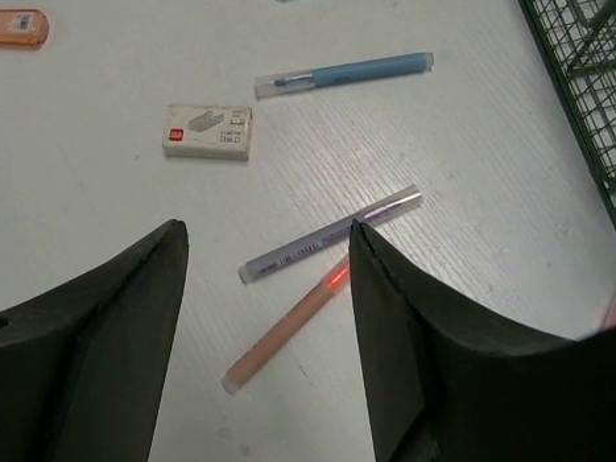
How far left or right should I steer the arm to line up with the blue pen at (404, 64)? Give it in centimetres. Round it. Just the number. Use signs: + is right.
+8

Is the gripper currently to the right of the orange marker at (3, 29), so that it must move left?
Yes

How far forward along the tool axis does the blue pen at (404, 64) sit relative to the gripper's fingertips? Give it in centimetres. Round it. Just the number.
19

